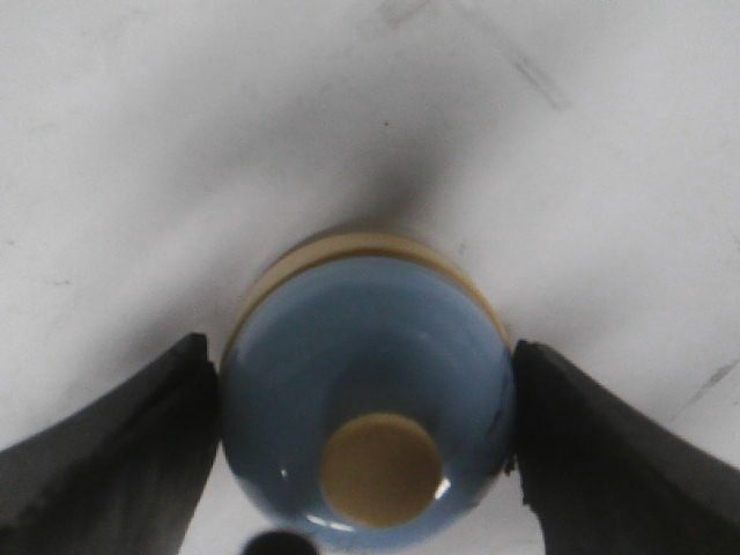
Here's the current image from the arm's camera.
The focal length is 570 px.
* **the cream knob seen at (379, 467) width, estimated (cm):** 2.0
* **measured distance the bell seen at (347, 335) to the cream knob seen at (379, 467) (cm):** 2.2
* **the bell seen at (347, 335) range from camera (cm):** 9.8
